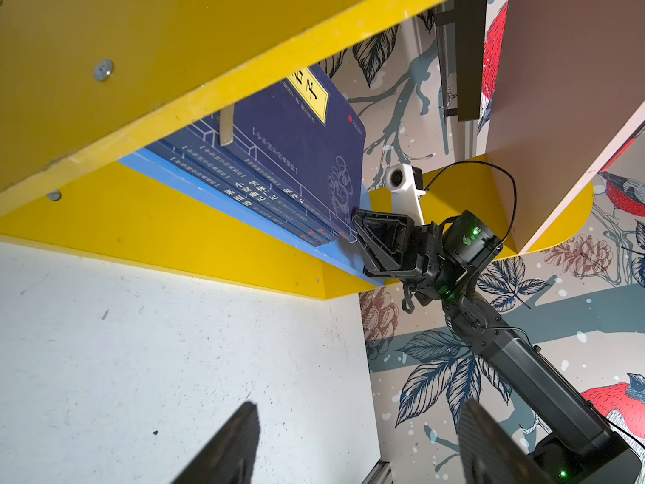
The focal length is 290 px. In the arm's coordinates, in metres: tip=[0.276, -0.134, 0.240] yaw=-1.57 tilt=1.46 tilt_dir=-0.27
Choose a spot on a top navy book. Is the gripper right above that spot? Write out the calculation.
Top navy book: pixel (298, 131)
Spot straight below the gripper: left of the picture
Offset right in the picture ≈ -0.026 m (measured in the arm's xy plane; from this camera angle, the point appears right of the landing spot)
Offset up in the picture ≈ 0.189 m
Picture right, in the arm's axes = (cos(yaw), sin(yaw)) = (cos(-1.57), sin(-1.57)) = (0.001, -1.000)
Picture up, in the arm's axes = (-sin(yaw), cos(yaw)) = (1.000, 0.001)
Move = offset right × picture right + offset up × picture up = -0.026 × (0.001, -1.000) + 0.189 × (1.000, 0.001) = (0.189, 0.026) m
New position = tip + move = (0.276, -0.134) + (0.189, 0.026) = (0.465, -0.108) m
Distance to move = √(0.189² + 0.026²) = 0.191 m
Lined up (within 0.02 m)? 0.191 ≥ 0.02, so no
